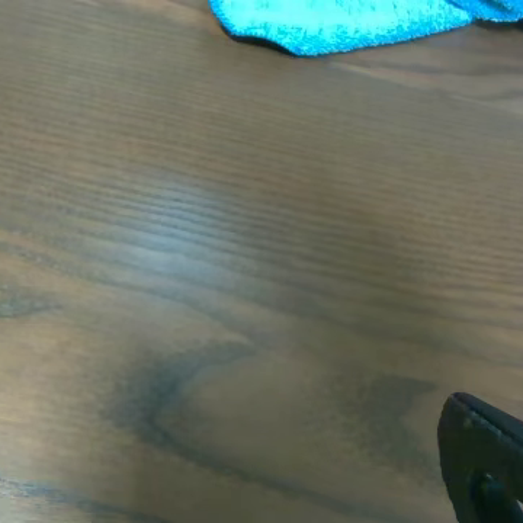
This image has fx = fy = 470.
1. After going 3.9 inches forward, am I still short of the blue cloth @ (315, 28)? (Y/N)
Y
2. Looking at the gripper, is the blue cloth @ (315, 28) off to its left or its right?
right
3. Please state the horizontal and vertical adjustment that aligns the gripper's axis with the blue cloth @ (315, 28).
2.5 inches right / 3.2 inches up
